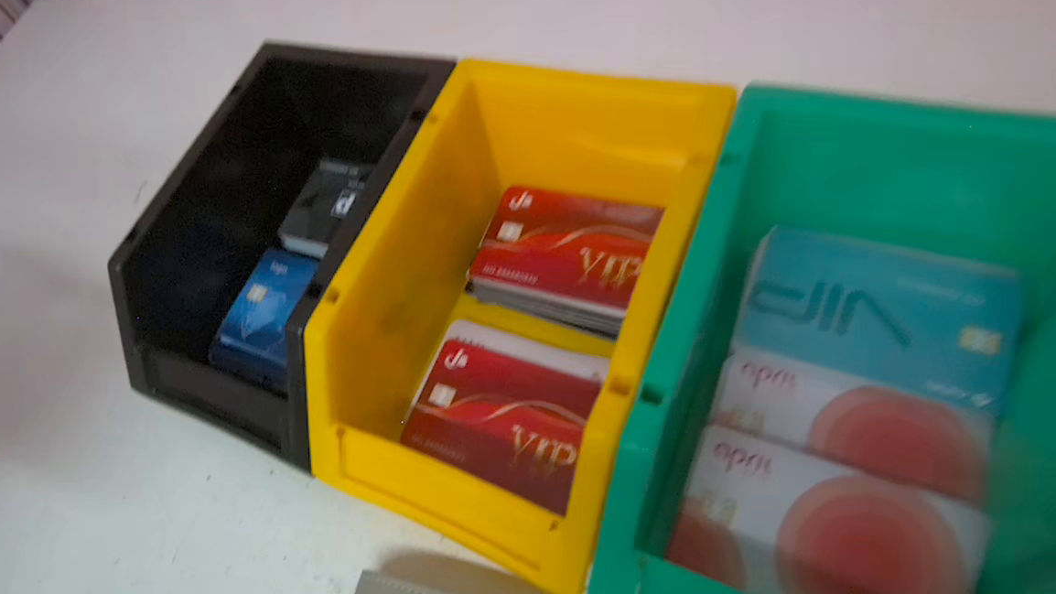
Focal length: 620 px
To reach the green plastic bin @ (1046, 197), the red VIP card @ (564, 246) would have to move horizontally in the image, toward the right.
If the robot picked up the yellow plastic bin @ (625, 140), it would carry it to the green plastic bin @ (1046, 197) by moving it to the right in the frame.
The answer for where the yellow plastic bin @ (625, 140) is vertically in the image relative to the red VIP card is up.
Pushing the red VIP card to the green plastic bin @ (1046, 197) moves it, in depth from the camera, closer
